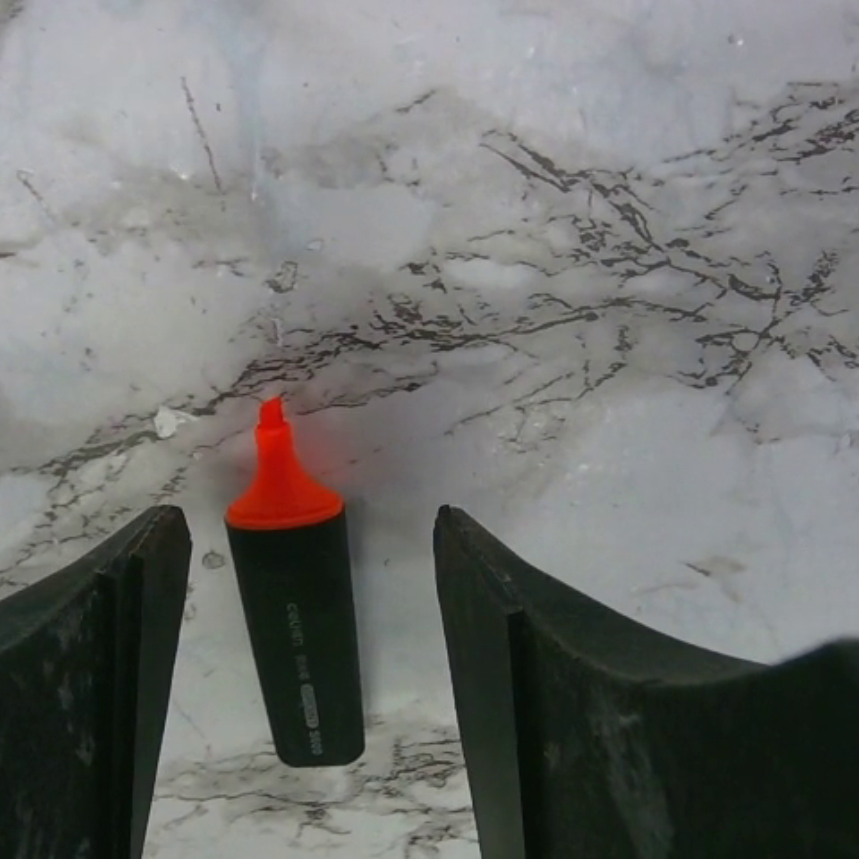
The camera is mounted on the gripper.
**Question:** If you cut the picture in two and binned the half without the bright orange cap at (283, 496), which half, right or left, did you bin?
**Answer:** Right

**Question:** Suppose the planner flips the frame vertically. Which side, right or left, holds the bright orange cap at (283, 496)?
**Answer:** Left

